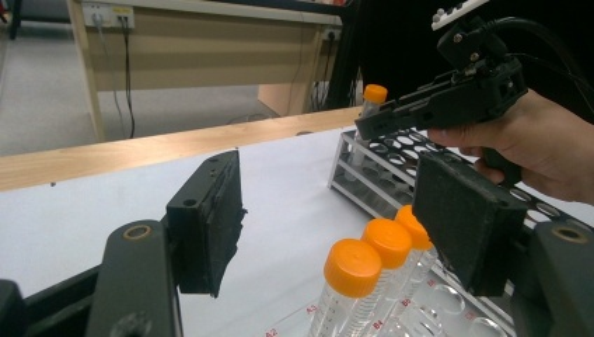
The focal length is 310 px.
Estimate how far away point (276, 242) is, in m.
0.28
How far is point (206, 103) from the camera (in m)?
2.27
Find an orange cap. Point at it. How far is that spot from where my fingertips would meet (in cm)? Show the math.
Where the fingertips would meet: at (323, 174), depth ≈ 11.2 cm
Orange cap: at (353, 261), depth ≈ 11.4 cm
Ahead = object depth - fingertip depth = 11.4 - 11.2 = 0.2 cm
Right of the fingertips ≈ 1.2 cm
Down from the fingertips ≈ 3.3 cm
Total distance = sqrt(ahead^2 + right^2 + down^2) = sqrt(0.2^2 + 1.2^2 + 3.3^2) = 3.5 cm
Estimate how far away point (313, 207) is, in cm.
33.3
